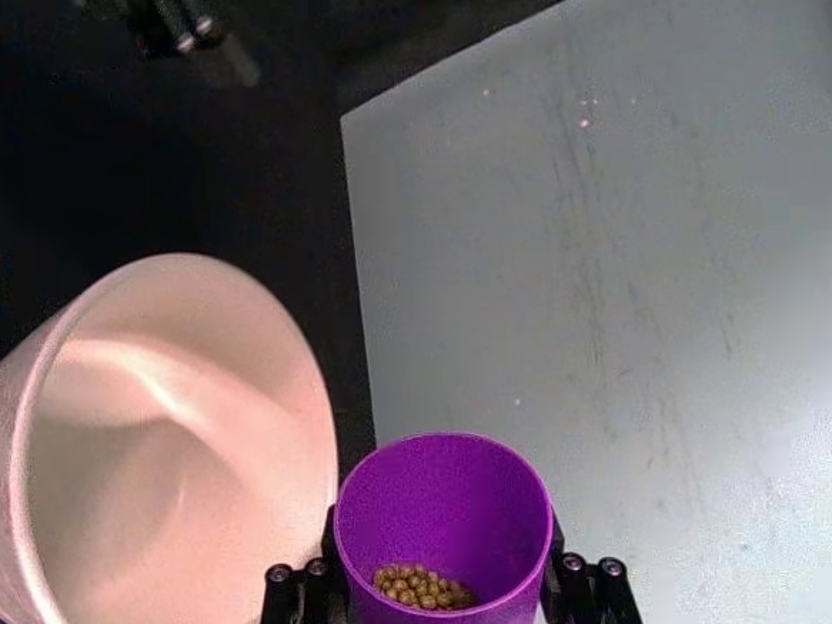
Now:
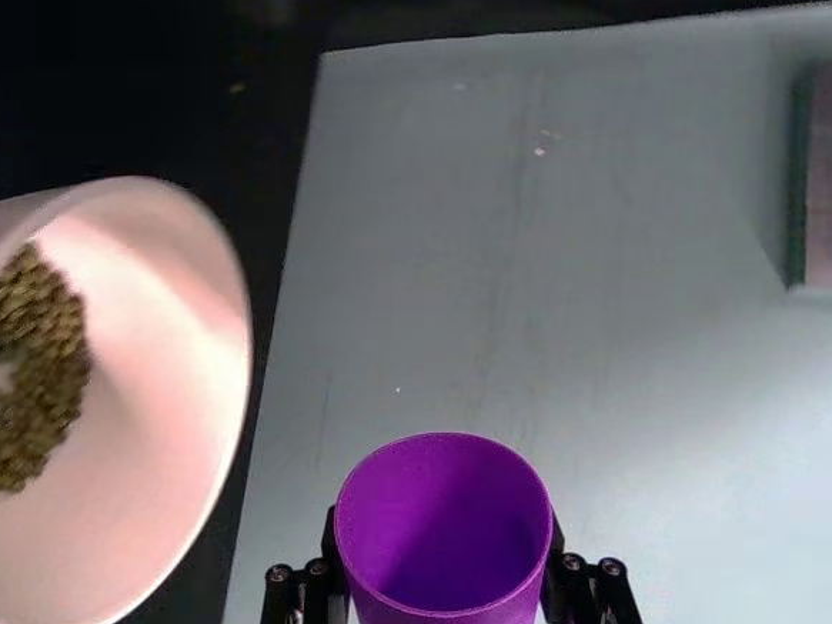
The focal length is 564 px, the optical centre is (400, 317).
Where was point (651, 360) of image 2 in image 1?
[780, 288]
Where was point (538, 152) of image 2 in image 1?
[583, 123]
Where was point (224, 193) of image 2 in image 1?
[282, 261]
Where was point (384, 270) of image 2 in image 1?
[469, 289]
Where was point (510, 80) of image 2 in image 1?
[531, 67]
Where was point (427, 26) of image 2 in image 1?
[433, 50]
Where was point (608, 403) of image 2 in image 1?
[747, 348]
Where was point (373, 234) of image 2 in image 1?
[448, 259]
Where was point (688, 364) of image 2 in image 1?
[826, 279]
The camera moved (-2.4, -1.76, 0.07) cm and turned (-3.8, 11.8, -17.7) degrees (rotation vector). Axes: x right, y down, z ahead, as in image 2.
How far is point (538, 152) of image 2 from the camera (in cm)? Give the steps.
Match in image 1: (583, 123)
Lens distortion: small
Corrected for the turn = (583, 123) rotated by (3.8, -11.8, 17.7) degrees = (519, 138)
Shift in x = 519 - 538 = -19 px
Pixels from centre = 519 - 400 = 119 px
Depth = (focal length · move right - pixels from centre · move ahead) / shift = (564 · (-2.4) - 119 · 0.07) / (-19) = (-1353.6 - 8.33) / (-19) = -1361.93 / (-19) = 71.7 cm
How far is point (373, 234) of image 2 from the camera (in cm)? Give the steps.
Match in image 1: (448, 259)
Lens distortion: small
Corrected for the turn = (448, 259) rotated by (3.8, -11.8, 17.7) degrees = (355, 221)
Shift in x = 355 - 373 = -18 px
Pixels from centre = 355 - 400 = -45 px
Depth = (focal length · move right - pixels from centre · move ahead) / shift = (564 · (-2.4) - (-45) · 0.07) / (-18) = (-1353.6 - (-3.15)) / (-18) = -1350.45 / (-18) = 75.0 cm
